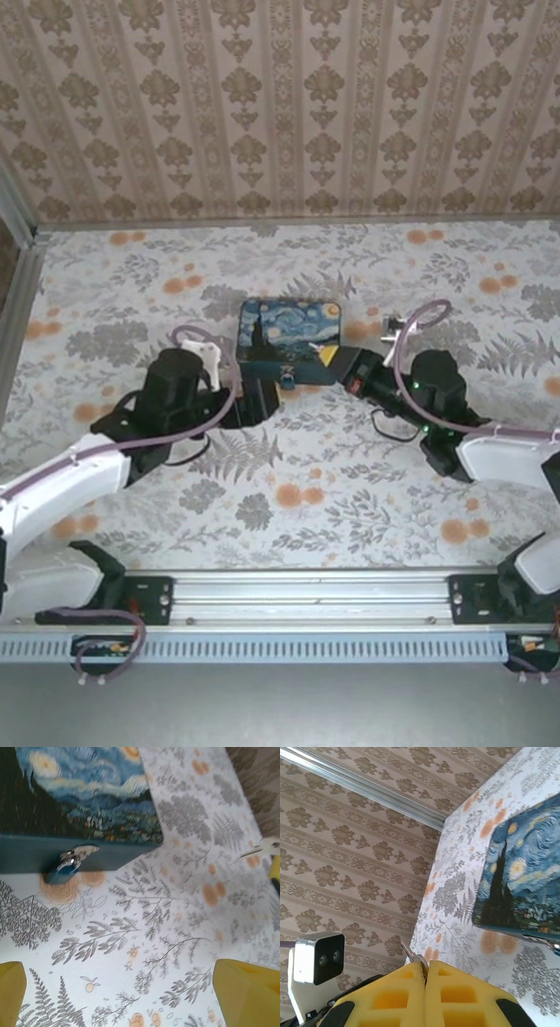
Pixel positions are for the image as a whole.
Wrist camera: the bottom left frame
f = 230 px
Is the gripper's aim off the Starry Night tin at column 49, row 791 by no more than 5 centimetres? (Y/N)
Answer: N
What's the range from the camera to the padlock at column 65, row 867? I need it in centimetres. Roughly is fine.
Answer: 20
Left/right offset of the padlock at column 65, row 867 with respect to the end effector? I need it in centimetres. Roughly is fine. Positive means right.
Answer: -5
